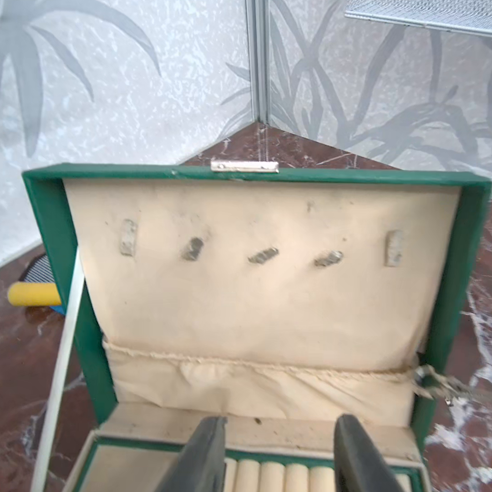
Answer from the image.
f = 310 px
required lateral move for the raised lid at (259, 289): Left.
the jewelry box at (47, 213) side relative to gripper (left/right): Left.
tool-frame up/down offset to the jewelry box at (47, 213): 3.3 centimeters up.
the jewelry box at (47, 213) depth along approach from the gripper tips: 9.6 centimeters.
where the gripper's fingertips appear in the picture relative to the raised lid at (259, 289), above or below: Below.
